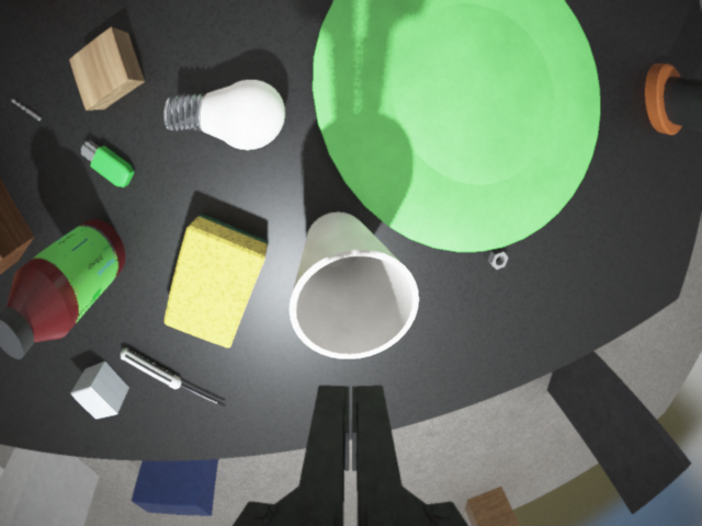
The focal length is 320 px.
The distance between the lens and the plate at (457, 113) is 21.9cm.
Of the plug at (108, 163) and the block at (106, 69), the camera is farther from the plug.
The 3D distance between the nut at (500, 261) and the bottle at (59, 286) comes to 35.5cm.
From where the picture was taken, the surface at (448, 214) is about 24.7cm away.
From the viewpoint of this photo, the surface at (121, 258) is 22.5cm away.
The depth at the bottle at (59, 286) is 14.5cm.
